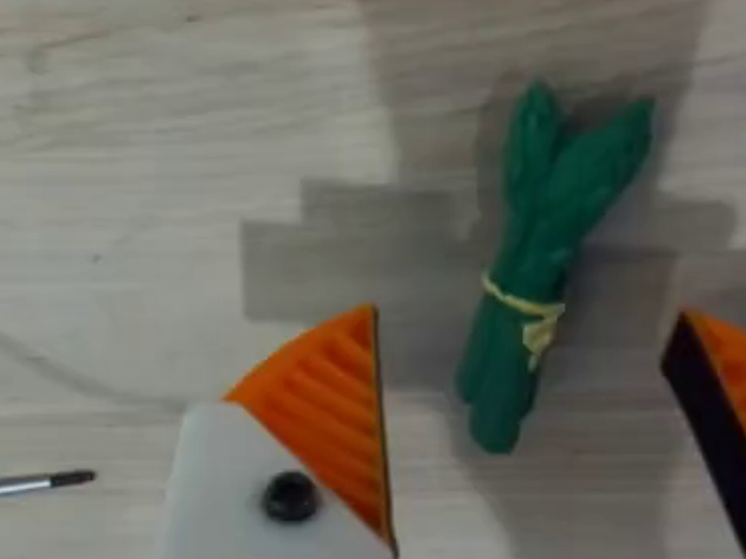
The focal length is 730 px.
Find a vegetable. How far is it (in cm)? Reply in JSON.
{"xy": [547, 258], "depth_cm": 19.2}
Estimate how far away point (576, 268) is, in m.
0.220
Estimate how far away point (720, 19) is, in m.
0.188
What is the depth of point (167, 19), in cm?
20.0
